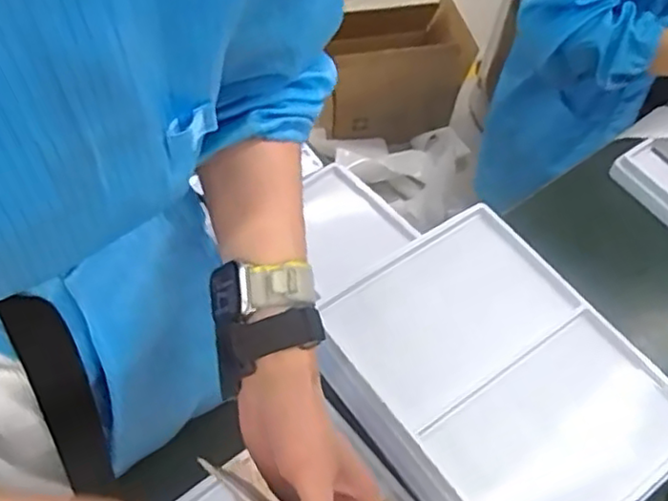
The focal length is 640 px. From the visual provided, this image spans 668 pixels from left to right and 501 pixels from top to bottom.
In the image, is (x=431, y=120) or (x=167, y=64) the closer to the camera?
(x=167, y=64)

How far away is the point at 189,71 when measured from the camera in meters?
0.28

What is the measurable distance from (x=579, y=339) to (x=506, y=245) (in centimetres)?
12.5

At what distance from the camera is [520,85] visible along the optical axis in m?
1.18

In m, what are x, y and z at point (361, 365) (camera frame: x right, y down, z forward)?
(0.025, 0.108, 0.590)

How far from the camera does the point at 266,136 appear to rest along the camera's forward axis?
41.7cm

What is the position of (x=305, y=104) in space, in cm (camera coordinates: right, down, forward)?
(-1.8, -9.3, 42.6)

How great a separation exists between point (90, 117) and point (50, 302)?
0.555 feet

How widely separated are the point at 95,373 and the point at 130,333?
0.03 meters

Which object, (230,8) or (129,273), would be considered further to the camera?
(129,273)

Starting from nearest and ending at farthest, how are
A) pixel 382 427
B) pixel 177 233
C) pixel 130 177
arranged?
pixel 130 177 → pixel 177 233 → pixel 382 427

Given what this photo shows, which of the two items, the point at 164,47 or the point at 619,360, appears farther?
the point at 619,360

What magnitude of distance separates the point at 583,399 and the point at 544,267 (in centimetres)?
14.4

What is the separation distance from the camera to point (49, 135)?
247 millimetres

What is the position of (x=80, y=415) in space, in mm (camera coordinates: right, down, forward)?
(-171, 113, 431)

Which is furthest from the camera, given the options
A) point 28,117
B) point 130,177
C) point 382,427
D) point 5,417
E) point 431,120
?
point 431,120

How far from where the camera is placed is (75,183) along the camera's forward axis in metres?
0.27

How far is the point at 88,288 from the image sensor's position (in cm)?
40.3

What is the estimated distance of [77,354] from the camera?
40.1 centimetres

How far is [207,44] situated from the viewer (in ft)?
0.91

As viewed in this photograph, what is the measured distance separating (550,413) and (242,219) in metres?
0.37

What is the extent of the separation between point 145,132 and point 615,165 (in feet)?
2.42

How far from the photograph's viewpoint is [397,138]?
1815 mm
